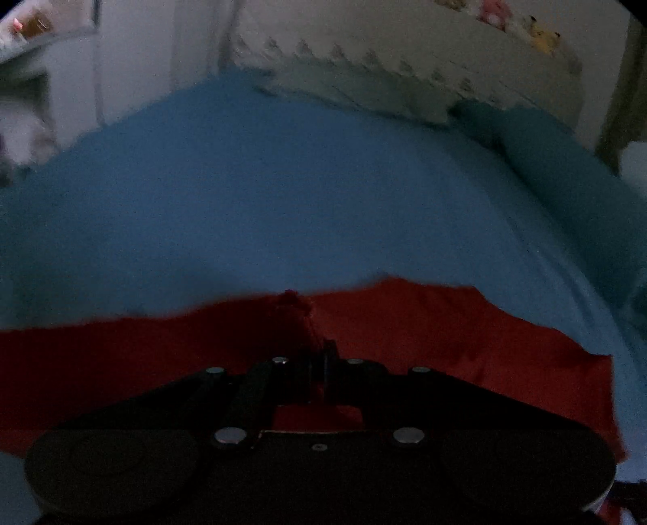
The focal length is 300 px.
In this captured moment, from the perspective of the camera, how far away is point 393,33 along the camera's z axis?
90.2 centimetres

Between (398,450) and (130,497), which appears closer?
(130,497)

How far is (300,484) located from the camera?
0.048 metres

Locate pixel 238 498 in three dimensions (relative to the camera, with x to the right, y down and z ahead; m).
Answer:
(-0.016, 0.037, 0.043)

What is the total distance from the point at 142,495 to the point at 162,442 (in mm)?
17

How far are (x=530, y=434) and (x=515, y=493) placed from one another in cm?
2.0

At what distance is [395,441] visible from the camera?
0.191 ft

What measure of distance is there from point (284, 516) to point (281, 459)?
1.5cm

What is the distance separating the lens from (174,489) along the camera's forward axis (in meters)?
0.041

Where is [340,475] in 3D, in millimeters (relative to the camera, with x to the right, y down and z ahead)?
(3, 36, 51)

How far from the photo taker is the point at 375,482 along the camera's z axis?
4.8 cm

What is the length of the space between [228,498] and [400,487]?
32 mm

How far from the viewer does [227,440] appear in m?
0.058

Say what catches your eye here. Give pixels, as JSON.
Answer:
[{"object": "dark red garment", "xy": [445, 330]}, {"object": "blue bed sheet", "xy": [282, 201]}]

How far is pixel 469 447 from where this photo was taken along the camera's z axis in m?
0.055

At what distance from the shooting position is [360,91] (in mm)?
850
